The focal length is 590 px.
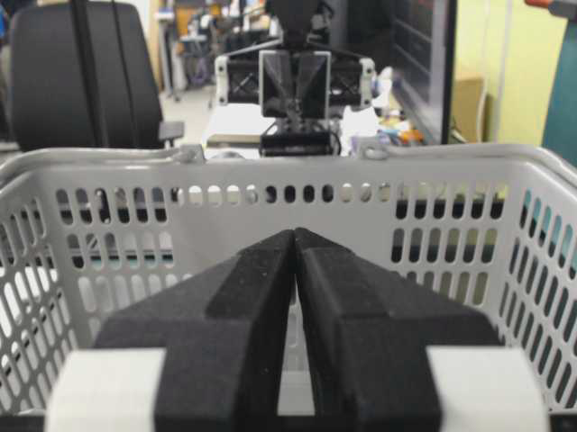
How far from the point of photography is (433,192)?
15.56 inches

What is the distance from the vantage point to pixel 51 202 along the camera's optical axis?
0.402m

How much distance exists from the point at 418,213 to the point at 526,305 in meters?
0.091

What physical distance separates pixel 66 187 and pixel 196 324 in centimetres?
34.7

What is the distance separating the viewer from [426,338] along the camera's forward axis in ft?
0.262

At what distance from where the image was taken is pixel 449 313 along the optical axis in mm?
84

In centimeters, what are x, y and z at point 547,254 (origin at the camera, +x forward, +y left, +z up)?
(35.5, -15.9, -1.8)

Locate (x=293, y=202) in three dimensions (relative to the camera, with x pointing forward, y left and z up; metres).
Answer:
(0.400, -0.006, 0.015)

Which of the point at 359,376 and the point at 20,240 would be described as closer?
the point at 359,376

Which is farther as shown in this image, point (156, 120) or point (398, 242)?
point (156, 120)

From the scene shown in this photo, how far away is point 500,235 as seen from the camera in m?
0.405

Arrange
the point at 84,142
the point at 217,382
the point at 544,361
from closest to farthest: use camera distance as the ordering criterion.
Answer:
the point at 217,382 < the point at 544,361 < the point at 84,142

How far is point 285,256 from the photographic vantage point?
12.6 centimetres

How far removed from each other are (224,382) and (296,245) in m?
0.068

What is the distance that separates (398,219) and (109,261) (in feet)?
0.665

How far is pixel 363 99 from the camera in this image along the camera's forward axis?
52.6 cm

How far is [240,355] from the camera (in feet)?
0.255

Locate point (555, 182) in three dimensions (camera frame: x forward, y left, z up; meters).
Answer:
(0.351, -0.162, 0.025)

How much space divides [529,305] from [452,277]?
0.058 m

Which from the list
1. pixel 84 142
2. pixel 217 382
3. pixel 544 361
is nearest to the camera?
pixel 217 382

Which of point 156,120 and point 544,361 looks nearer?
point 544,361

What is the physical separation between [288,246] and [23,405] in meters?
0.259

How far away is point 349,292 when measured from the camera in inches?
3.76
